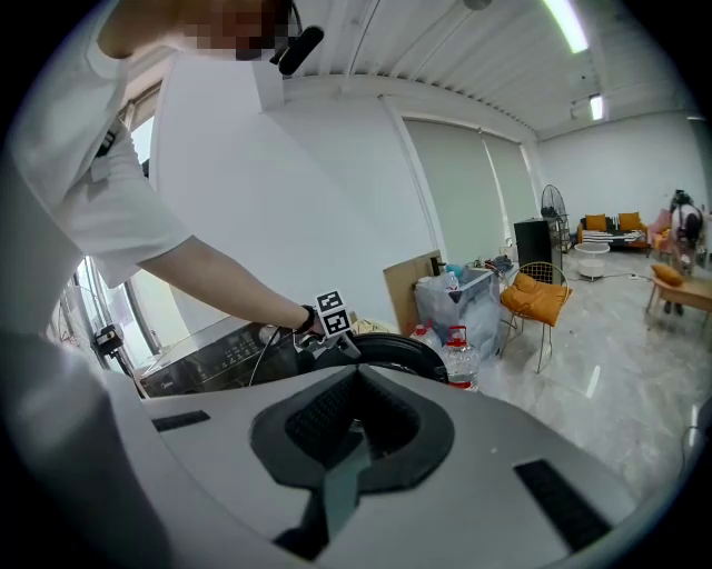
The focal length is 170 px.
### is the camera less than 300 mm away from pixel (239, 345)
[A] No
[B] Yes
A

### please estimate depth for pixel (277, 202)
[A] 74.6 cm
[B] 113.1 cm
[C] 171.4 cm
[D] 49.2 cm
B

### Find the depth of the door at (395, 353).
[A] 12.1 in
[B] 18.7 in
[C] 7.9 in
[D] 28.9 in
B

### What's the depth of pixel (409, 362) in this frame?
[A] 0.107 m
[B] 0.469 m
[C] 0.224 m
B

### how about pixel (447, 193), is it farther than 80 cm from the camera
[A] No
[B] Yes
B

